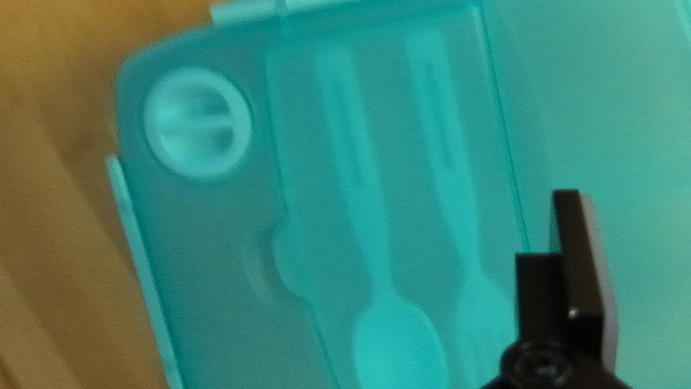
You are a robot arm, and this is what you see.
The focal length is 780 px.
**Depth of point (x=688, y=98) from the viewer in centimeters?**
26.5

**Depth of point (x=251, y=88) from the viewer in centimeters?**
30.4

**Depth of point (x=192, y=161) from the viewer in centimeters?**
31.4

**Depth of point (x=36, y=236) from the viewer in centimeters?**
42.3

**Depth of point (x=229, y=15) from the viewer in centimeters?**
29.8

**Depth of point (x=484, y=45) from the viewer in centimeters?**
28.1

